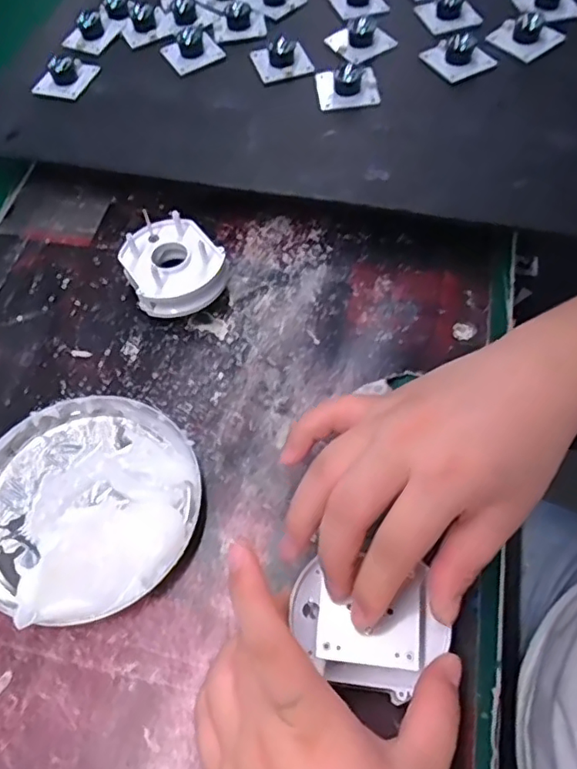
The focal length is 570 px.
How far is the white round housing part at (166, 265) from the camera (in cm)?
38.3
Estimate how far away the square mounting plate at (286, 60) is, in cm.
45.3
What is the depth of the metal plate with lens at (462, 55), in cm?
44.2
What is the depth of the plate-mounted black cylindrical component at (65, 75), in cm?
46.6
